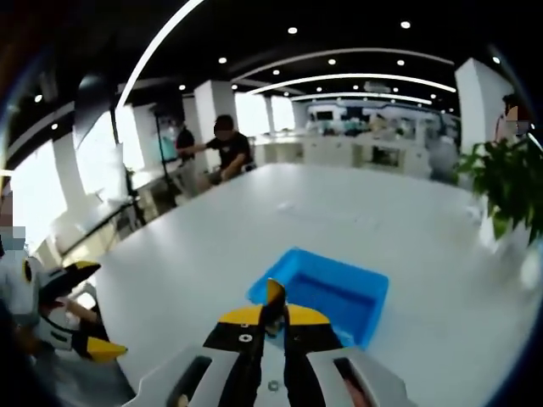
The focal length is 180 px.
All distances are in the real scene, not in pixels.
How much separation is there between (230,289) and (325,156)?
247.6 cm

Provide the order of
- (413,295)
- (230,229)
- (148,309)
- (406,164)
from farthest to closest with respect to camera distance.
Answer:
(406,164) > (230,229) > (148,309) > (413,295)

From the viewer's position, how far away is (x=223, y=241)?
45.1 cm

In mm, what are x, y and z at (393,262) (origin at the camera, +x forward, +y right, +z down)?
(300, 244, 94)

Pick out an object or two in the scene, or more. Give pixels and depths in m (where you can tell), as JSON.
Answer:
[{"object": "tweezers", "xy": [274, 292]}, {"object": "container", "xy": [327, 292], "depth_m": 0.271}]

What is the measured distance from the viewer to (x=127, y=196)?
529 mm

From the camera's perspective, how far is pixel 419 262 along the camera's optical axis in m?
0.277

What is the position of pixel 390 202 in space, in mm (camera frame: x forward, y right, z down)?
(519, 399, -48)

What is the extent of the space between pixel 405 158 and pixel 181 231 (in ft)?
8.842

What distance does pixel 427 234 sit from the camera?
0.343m

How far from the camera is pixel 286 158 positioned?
340.6 centimetres

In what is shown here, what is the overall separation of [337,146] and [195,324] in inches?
99.81

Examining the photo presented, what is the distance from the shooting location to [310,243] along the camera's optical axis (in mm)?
399

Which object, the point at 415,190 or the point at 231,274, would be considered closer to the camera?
the point at 231,274

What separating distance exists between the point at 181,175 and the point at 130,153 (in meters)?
1.961

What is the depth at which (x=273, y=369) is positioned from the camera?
0.558 ft

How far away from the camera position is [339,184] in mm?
709

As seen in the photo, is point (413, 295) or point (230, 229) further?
point (230, 229)
